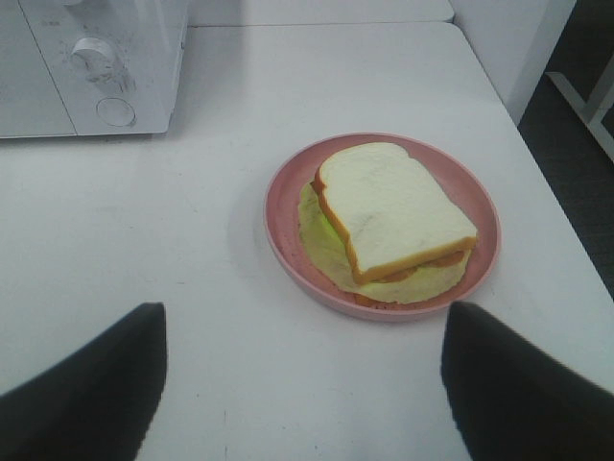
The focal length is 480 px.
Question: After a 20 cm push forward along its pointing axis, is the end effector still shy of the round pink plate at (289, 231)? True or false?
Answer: True.

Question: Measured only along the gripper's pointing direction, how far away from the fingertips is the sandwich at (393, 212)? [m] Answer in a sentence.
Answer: The fingertips would draw level with the sandwich at (393, 212) after a forward move of 0.275 m.

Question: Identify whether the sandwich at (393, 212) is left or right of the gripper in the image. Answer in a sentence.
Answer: To reach the sandwich at (393, 212), the hand has to go right.

